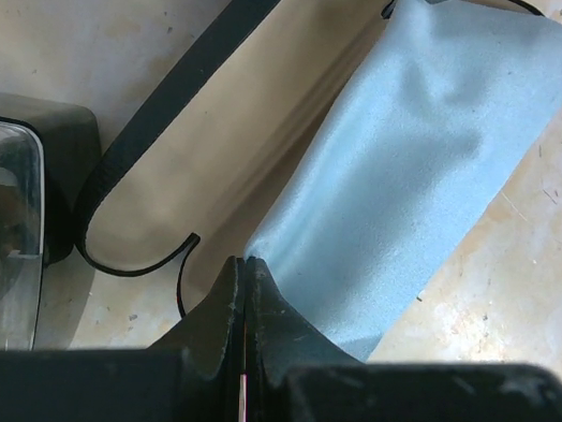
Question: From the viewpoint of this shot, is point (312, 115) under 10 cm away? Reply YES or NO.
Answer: NO

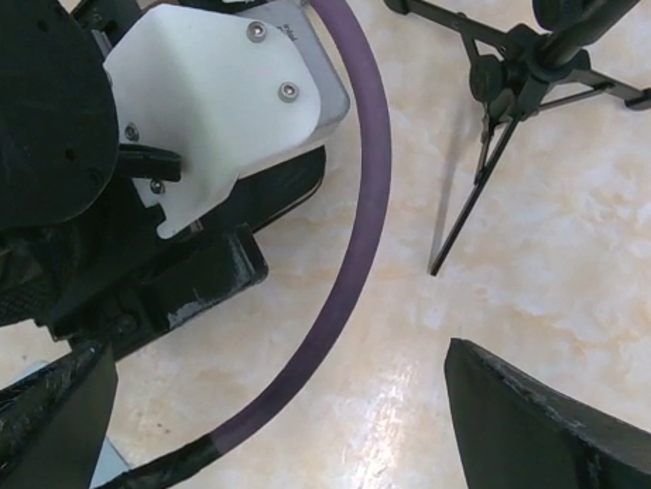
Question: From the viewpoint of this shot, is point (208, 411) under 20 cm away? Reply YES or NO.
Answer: NO

